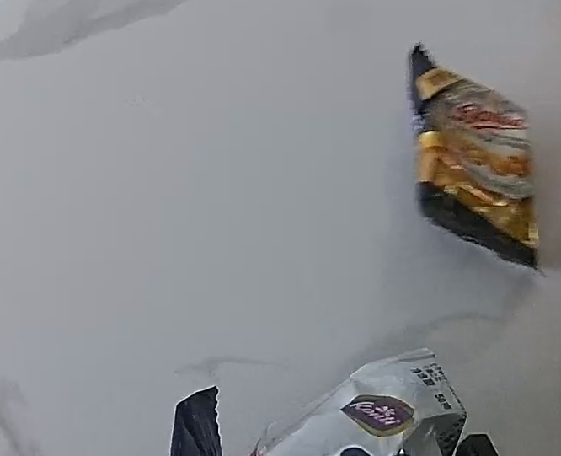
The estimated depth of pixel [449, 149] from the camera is 16 cm.
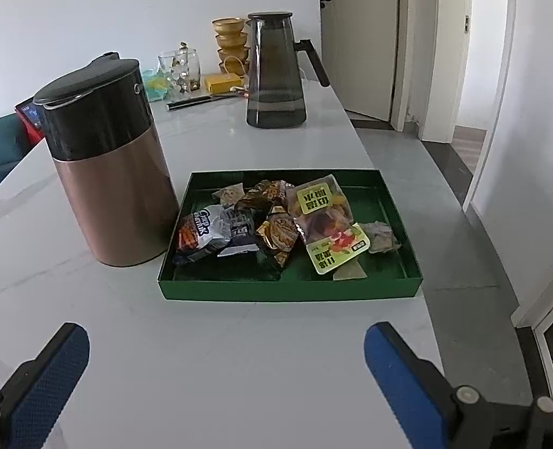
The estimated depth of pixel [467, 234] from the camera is 156 cm.
